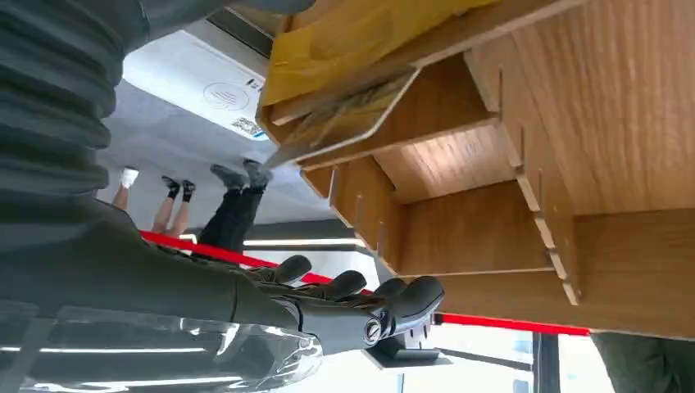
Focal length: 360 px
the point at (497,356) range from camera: 3249 millimeters
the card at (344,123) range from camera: 113 millimeters
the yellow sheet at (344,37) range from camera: 146 millimeters
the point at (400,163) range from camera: 220 millimeters
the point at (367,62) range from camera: 130 millimeters
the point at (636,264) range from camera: 174 millimeters
